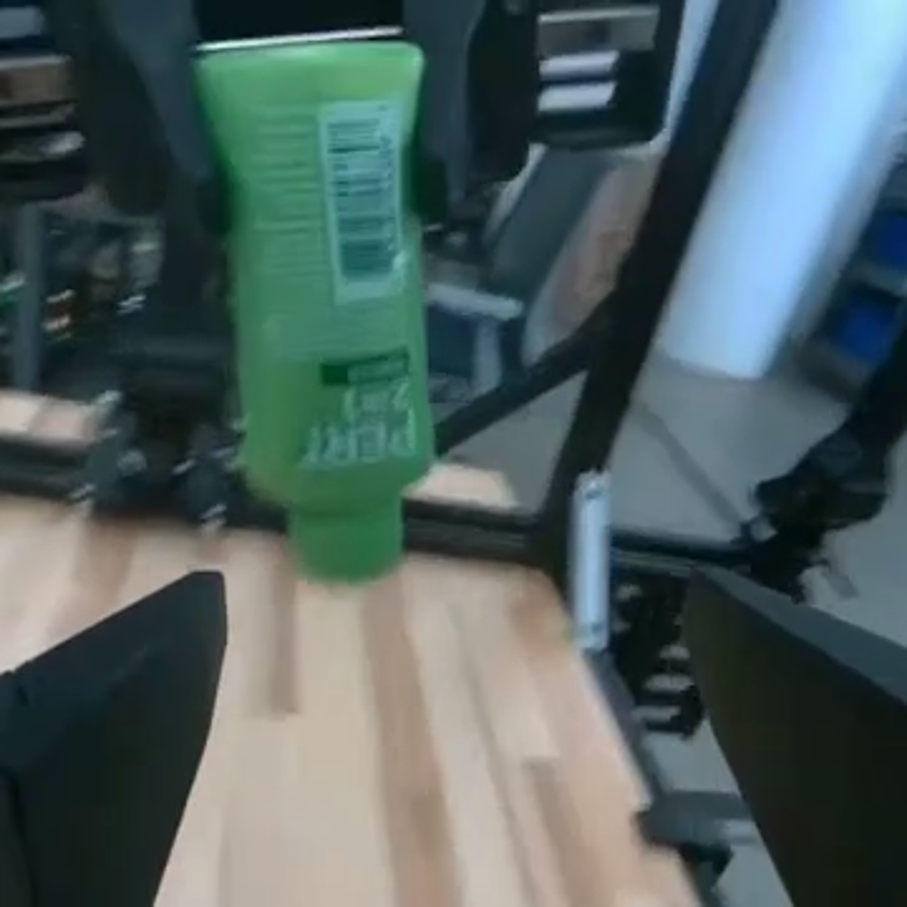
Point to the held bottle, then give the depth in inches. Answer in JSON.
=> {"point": [316, 278], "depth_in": 5.3}
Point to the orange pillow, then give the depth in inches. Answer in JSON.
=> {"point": null, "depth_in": null}
